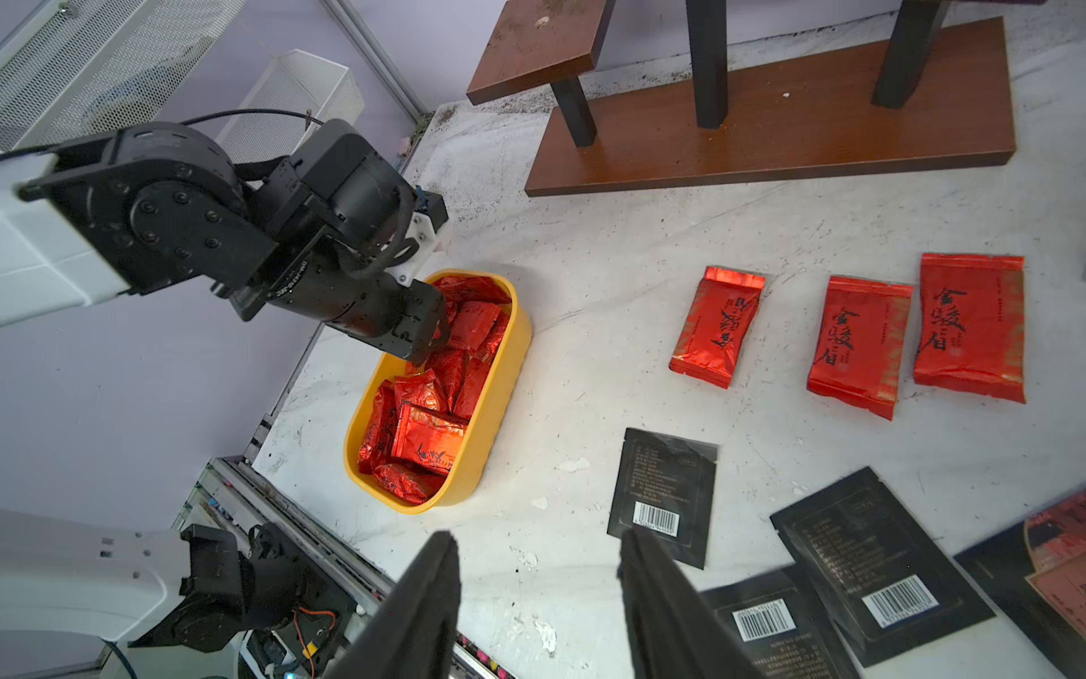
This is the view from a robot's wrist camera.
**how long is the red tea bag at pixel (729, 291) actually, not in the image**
10.4 cm end to end.

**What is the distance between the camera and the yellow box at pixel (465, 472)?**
36.7 cm or so.

